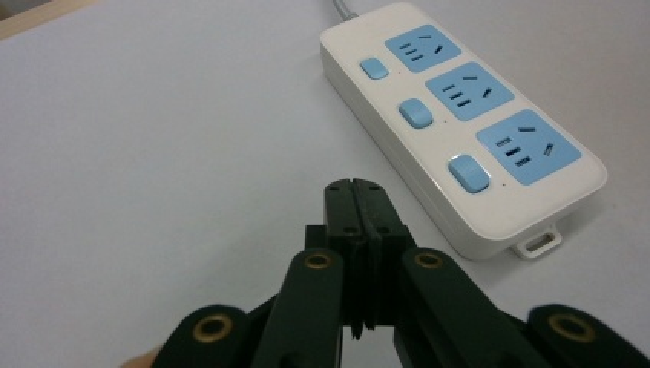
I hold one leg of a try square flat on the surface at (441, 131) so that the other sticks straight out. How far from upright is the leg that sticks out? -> 2 deg
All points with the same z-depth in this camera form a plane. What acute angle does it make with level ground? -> 32 deg
